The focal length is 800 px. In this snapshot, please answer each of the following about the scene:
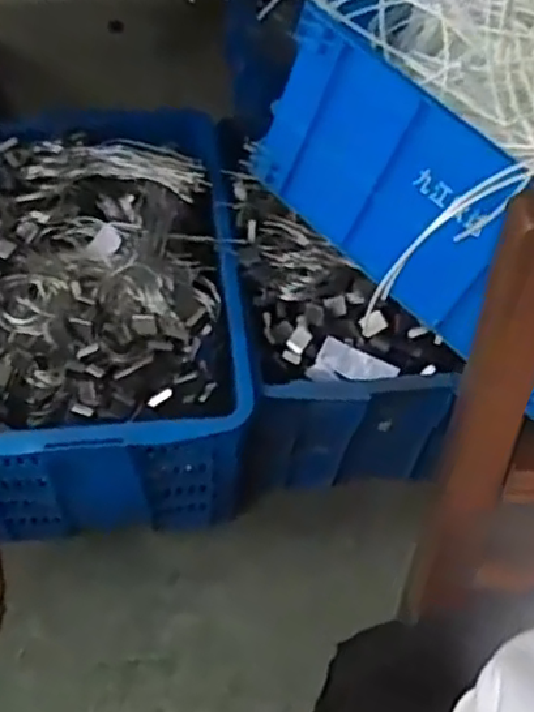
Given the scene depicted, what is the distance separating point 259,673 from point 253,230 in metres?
0.667

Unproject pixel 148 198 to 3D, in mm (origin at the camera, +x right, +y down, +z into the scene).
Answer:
(-193, -253, 1278)

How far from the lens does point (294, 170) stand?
1105mm

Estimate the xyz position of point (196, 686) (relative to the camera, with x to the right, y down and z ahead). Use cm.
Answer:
(-10.6, 49.6, 117.3)

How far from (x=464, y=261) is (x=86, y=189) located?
615 millimetres

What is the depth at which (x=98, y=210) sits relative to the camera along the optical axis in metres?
1.265

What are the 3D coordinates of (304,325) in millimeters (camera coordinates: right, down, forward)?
(51, -42, 1129)

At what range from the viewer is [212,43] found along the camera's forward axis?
2.084 metres

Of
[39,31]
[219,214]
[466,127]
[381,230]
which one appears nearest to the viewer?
[466,127]

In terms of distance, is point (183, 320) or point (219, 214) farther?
point (219, 214)

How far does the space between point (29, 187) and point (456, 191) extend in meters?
0.631

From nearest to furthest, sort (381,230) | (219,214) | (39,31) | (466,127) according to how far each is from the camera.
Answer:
(466,127) < (381,230) < (219,214) < (39,31)

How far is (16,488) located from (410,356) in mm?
590

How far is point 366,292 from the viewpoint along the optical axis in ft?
3.735

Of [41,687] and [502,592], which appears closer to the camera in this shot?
[502,592]

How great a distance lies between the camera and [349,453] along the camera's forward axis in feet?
4.043

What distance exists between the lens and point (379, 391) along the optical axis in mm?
1096

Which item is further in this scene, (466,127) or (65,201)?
(65,201)

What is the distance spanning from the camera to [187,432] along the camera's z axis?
1021 millimetres

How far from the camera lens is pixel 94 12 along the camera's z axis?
205.5 centimetres

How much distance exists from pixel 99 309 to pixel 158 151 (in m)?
0.320

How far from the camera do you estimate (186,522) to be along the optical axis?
124.7cm

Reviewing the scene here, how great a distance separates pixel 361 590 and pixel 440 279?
20.15 inches
